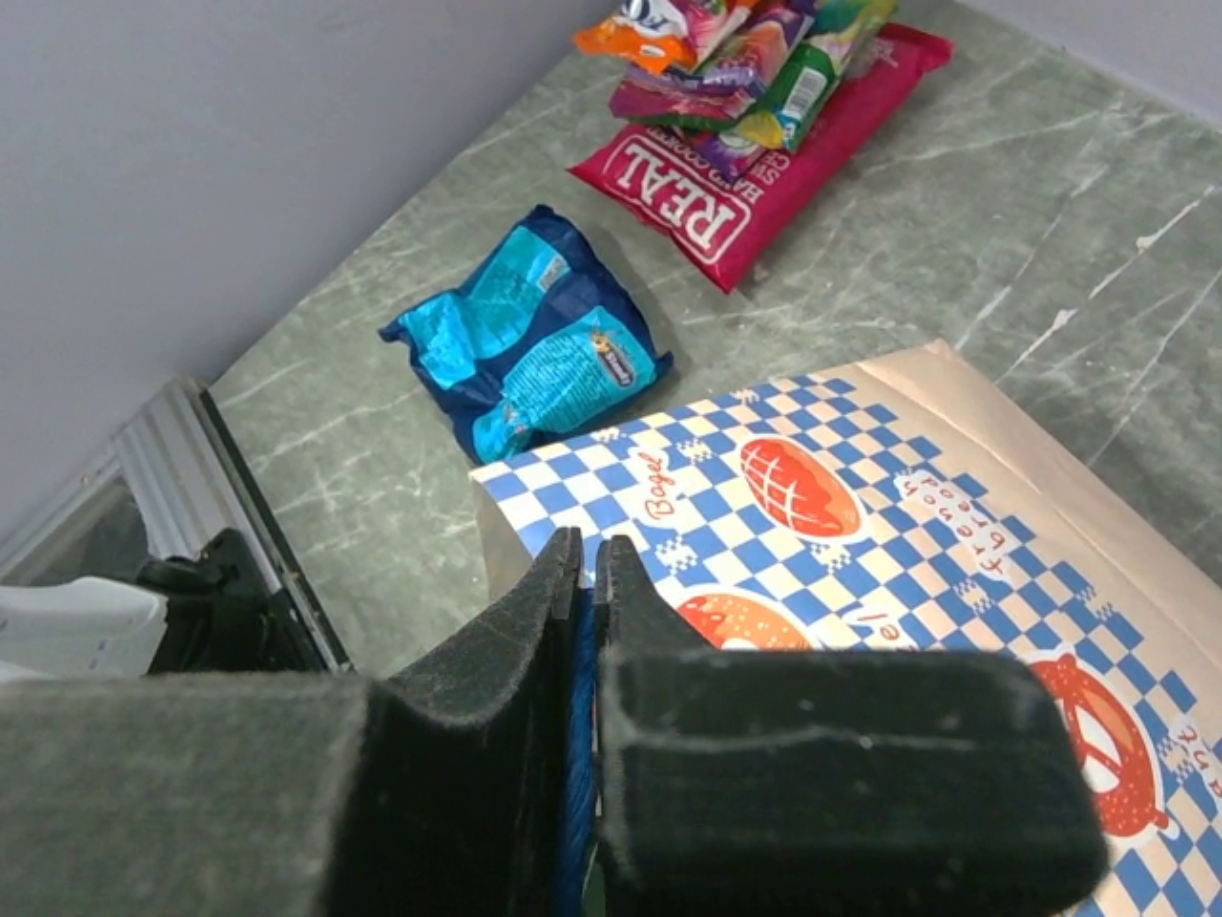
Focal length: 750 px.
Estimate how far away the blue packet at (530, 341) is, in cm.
57.4
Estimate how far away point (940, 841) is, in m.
0.033
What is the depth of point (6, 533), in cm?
74.4
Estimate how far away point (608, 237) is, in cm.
62.7
